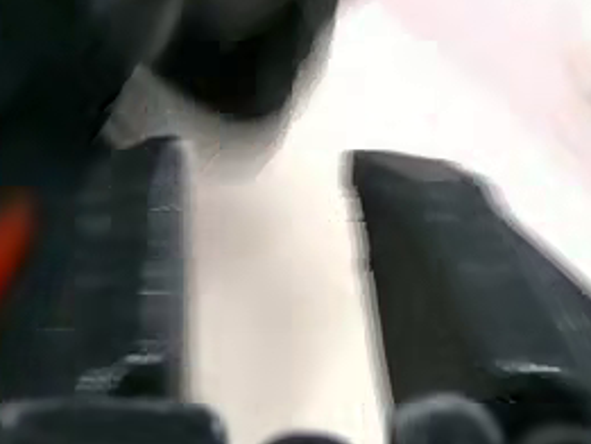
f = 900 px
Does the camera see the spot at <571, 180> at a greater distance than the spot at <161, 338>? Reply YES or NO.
YES

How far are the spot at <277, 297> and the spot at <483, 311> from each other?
12.0 cm

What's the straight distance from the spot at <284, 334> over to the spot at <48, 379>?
12.3 cm

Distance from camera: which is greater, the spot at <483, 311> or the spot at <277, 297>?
The spot at <277, 297>

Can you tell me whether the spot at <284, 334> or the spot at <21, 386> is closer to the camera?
The spot at <21, 386>

